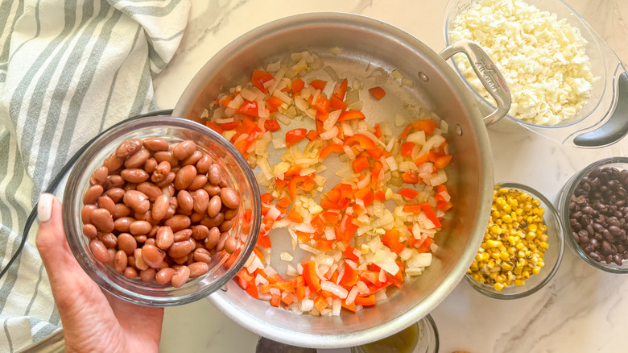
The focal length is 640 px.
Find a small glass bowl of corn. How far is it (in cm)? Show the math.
Location: (518, 244)
Opposite edges: (501, 298), (534, 189)
Size in the image = √((534 − 501)² + (298 − 189)²) = 114 px
Physical size ≈ 10.3 cm
Depth = focal length × physical size ÷ size in the image = 640 × 10.3 ÷ 114 = 57.8 cm
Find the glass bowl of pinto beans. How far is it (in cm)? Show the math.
Location: (161, 211)
Opposite edges: (63, 203), (259, 219)
Size in the image = √((259 − 63)² + (219 − 203)²) = 197 px
Physical size ≈ 14.7 cm
Depth = focal length × physical size ÷ size in the image = 640 × 14.7 ÷ 197 = 47.8 cm
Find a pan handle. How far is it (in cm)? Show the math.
Location: (484, 76)
Opposite edges: (460, 40), (507, 113)
Size in the image = √((507 − 460)² + (113 − 40)²) = 87 px
Physical size ≈ 7.2 cm
Depth = focal length × physical size ÷ size in the image = 640 × 7.2 ÷ 87 = 53.0 cm
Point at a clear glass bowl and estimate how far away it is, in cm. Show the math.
Location: (172, 135)
Opposite edges: (64, 222), (259, 200)
Size in the image = √((259 − 64)² + (222 − 200)²) = 196 px
Physical size ≈ 15.0 cm
Depth = focal length × physical size ÷ size in the image = 640 × 15.0 ÷ 196 = 49.0 cm
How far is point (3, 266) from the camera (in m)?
0.565
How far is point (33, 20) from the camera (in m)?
0.581
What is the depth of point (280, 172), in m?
0.574
